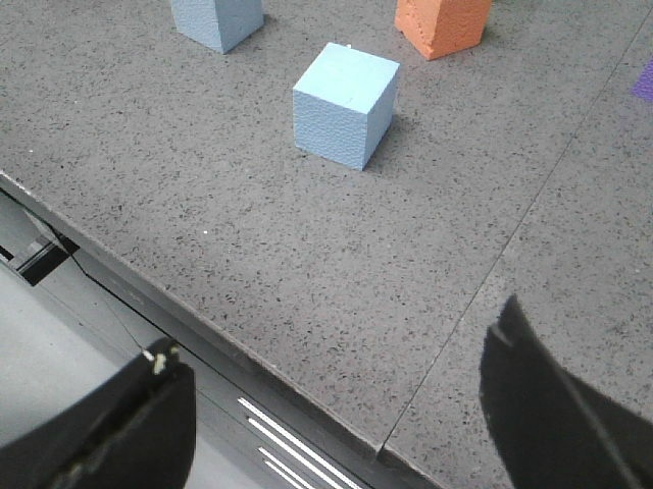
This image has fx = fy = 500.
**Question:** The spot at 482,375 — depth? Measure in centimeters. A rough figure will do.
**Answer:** 11 centimetres

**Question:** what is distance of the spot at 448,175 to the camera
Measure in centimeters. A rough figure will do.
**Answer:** 39 centimetres

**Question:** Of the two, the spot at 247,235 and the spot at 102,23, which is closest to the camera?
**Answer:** the spot at 247,235

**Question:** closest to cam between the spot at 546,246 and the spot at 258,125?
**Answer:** the spot at 546,246

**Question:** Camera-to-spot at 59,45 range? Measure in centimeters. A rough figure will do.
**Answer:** 47 centimetres

